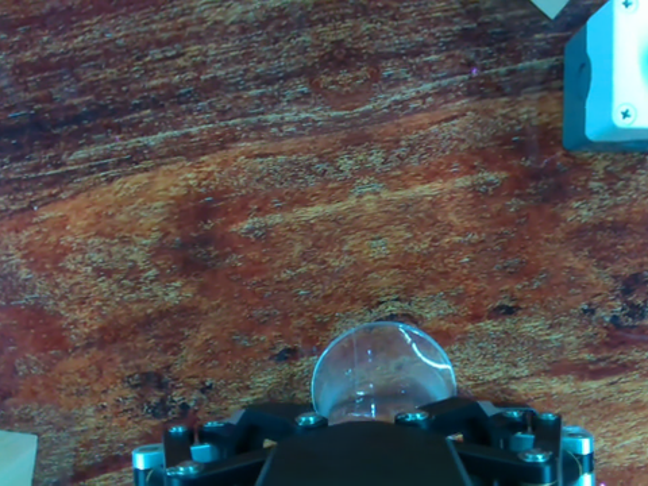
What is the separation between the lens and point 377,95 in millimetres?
406

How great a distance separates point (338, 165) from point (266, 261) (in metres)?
0.080

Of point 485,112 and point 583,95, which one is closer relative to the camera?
point 583,95

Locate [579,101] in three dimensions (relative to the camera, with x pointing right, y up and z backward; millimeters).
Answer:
(156, 86, -366)

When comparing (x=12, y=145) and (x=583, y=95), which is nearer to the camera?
(x=583, y=95)

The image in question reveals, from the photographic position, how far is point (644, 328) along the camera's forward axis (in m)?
0.396

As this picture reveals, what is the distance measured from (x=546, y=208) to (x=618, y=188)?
5.1 cm

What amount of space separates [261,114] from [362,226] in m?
0.100

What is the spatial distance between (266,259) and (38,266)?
5.85 inches

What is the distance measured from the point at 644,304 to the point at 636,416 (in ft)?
0.248

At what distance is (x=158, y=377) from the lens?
411 millimetres

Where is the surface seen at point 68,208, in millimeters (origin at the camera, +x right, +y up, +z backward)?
(-167, 22, -414)

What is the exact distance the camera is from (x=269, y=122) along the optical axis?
16.08 inches

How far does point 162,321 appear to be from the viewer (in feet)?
1.349

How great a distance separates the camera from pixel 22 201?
0.415 m

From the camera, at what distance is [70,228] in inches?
16.30

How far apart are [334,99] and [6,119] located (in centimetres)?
21.4

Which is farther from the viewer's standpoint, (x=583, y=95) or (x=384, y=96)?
(x=384, y=96)

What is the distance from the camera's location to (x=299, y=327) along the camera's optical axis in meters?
0.407

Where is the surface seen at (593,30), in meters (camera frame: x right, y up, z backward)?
(0.155, 0.123, -0.345)

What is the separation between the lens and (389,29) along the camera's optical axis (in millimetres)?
406
